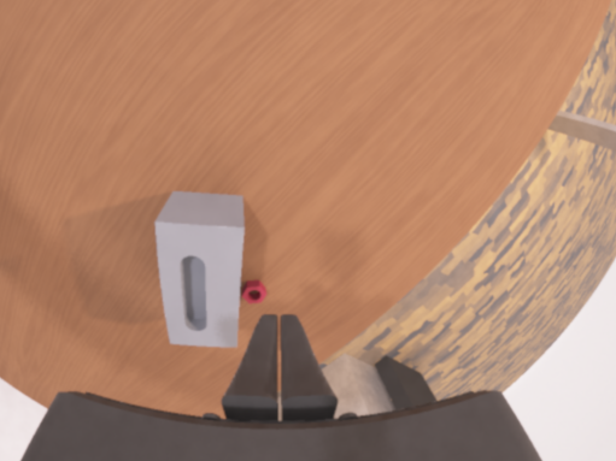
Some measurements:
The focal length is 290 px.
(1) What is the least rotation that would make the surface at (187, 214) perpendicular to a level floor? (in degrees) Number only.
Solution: 0
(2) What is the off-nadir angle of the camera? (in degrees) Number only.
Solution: 30
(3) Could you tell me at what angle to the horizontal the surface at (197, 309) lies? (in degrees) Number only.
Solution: 0
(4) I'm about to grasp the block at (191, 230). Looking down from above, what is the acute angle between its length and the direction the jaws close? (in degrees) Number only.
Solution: 83
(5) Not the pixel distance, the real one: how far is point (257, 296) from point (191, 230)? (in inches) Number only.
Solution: 5
